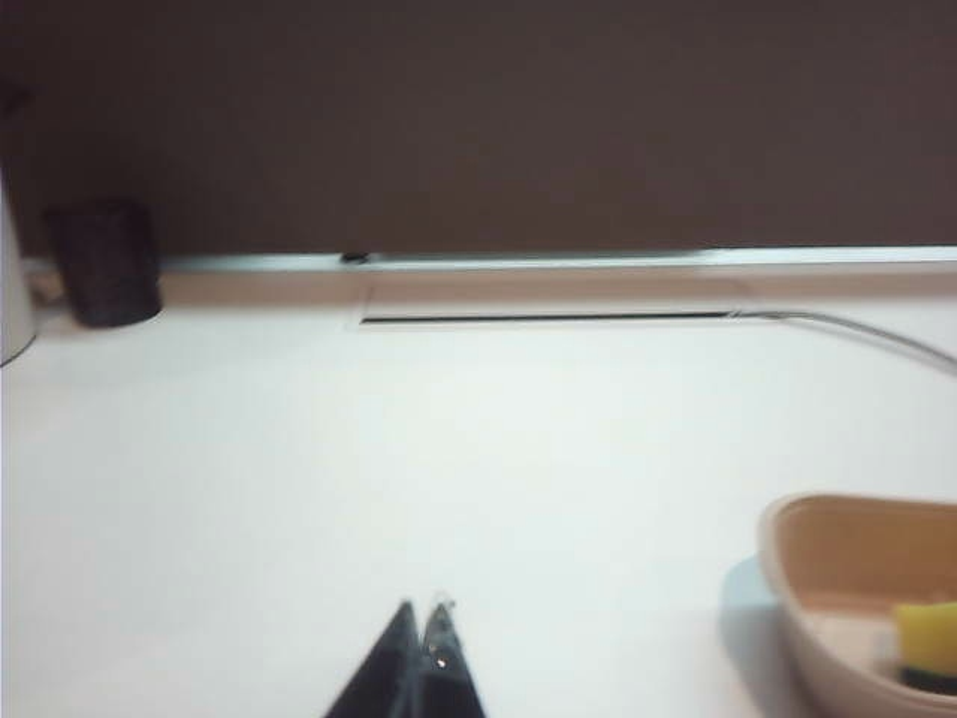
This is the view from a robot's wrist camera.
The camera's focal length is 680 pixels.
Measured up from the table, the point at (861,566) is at 0.019 meters.
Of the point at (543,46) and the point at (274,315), the point at (543,46) is higher.
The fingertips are 0.175 meters off the table.
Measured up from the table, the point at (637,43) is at 0.221 meters.
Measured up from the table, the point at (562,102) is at 0.170 meters.
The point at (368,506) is 0.000 meters above the table.
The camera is 0.253 meters above the table.
